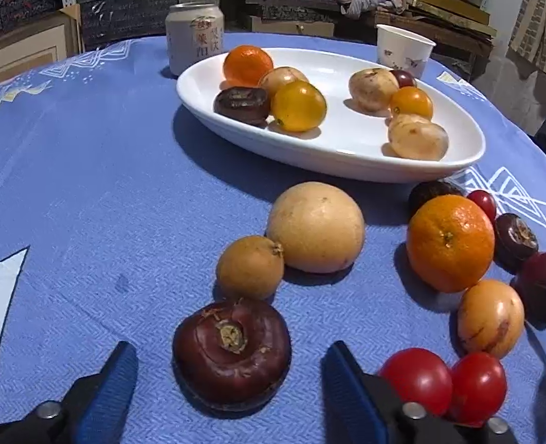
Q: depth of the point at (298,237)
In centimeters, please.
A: Looks like 13.2 centimeters.
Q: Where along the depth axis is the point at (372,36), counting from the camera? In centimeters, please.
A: Around 119.1 centimeters.
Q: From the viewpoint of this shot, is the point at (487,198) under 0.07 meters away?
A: No
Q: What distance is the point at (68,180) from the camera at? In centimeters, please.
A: I'd say 18.5 centimeters.
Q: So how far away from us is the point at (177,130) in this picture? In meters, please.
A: Estimated at 0.235 meters.
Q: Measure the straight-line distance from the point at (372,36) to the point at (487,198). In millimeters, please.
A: Approximately 1339 millimeters.
